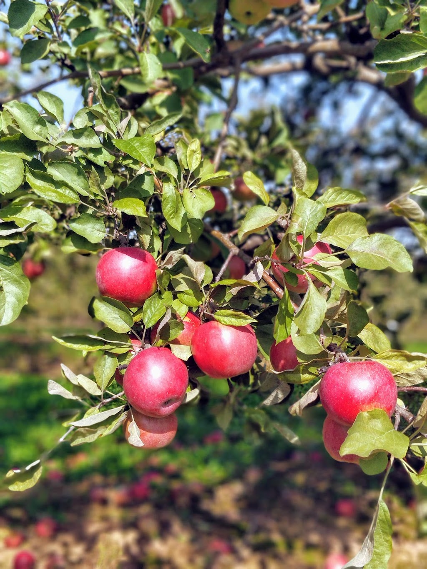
**Question:** How wide is the apple leaf at (374, 436) from the gripper's point of view? (Unit: cm)
**Answer:** About 4.3 centimetres.

**Question:** Is the breadth of the ripe apple at (357, 389) smaller than 3.6 centimetres?
**Answer:** nope

**Question:** Give the depth of the ripe apple at (357, 389) relative to the camera. (Unit: cm)
**Answer:** Maybe 68.3 centimetres.

**Question:** What's the depth to the apple leaf at (374, 436)? (Unit: cm)
**Answer:** Roughly 65.1 centimetres.

